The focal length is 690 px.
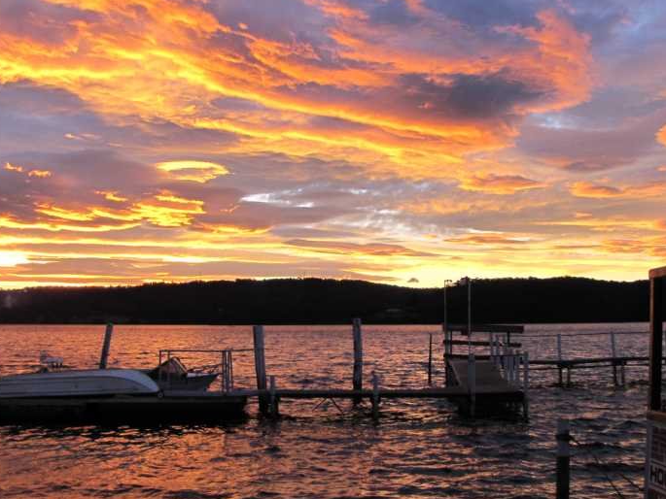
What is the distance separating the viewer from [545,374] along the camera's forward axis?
44.1 m

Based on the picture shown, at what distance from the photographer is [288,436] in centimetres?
2115

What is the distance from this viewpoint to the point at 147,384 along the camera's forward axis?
24.8 metres

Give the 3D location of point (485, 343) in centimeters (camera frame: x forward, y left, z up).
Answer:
(3138, -702, -433)

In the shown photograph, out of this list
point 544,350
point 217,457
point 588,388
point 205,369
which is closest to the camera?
point 217,457

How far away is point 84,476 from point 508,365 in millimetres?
15303

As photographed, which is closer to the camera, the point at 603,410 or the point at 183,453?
the point at 183,453

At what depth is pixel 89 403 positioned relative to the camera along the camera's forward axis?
2393cm

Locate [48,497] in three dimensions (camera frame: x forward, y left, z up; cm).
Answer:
(1410, 583, -510)

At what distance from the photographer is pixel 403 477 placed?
1530 cm

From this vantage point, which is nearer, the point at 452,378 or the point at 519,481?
the point at 519,481

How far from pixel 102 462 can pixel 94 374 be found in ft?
25.6

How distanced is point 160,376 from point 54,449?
6.83 metres

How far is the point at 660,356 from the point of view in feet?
24.9

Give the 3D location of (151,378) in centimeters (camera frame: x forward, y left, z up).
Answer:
(2639, 696, -496)

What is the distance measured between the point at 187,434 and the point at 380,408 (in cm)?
804

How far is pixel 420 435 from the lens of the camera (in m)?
20.8

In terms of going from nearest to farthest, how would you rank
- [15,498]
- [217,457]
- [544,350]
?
[15,498]
[217,457]
[544,350]

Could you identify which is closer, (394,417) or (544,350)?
(394,417)

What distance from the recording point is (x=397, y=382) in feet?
127

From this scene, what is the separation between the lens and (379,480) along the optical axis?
1505 cm

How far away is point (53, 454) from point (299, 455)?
6.76 meters

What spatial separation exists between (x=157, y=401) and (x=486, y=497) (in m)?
13.8
